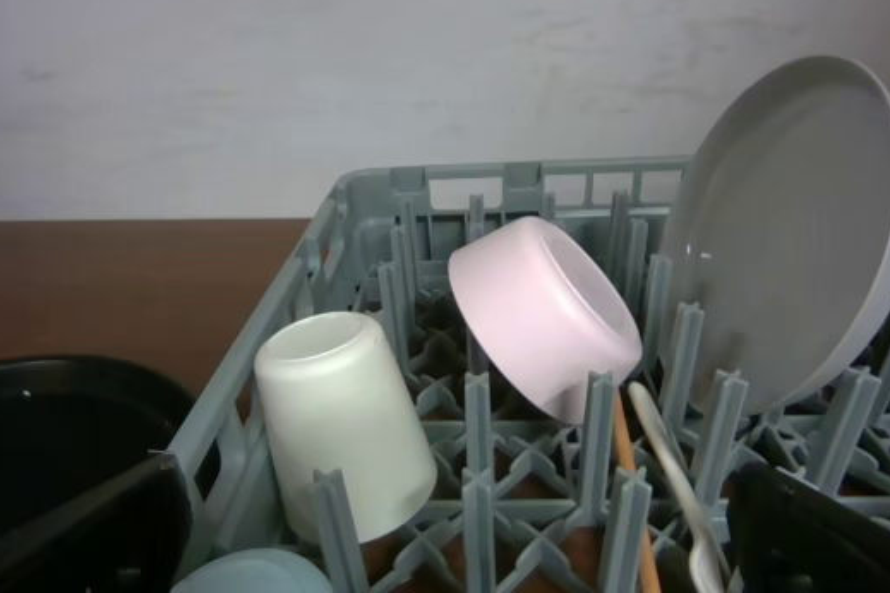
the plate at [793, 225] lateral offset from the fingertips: 174 mm right
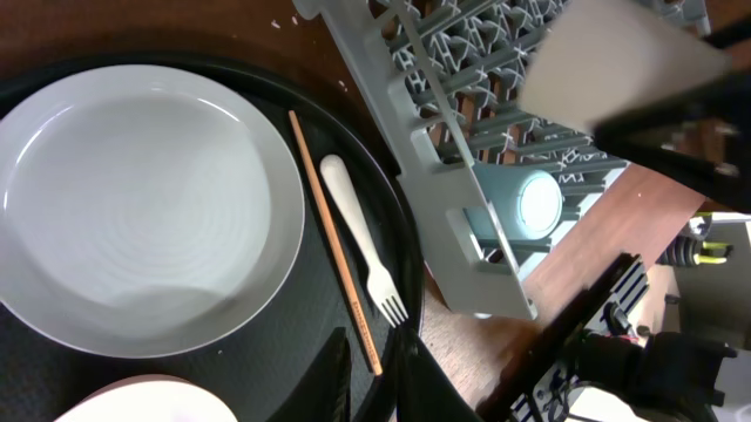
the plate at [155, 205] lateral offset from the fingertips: 150 mm left
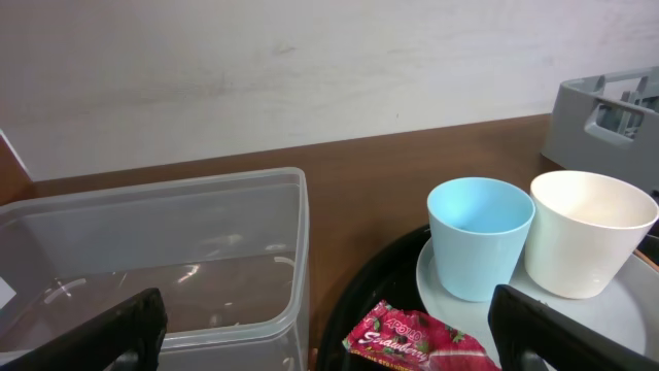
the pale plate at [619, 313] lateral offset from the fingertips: 225 mm right
